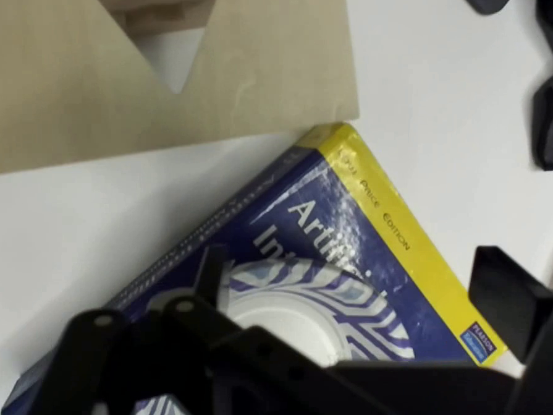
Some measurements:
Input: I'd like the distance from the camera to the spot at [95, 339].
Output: Approximately 9.9 cm.
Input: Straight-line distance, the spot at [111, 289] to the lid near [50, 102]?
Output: They're about 16.1 cm apart.
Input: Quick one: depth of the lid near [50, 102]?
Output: Roughly 13.8 cm from the viewpoint.
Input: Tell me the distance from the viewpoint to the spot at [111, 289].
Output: Close to 27.3 cm.
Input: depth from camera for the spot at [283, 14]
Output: Roughly 15.4 cm.
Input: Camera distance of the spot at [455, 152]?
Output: Roughly 32.5 cm from the viewpoint.
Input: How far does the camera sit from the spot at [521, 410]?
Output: Its depth is about 7.4 cm.
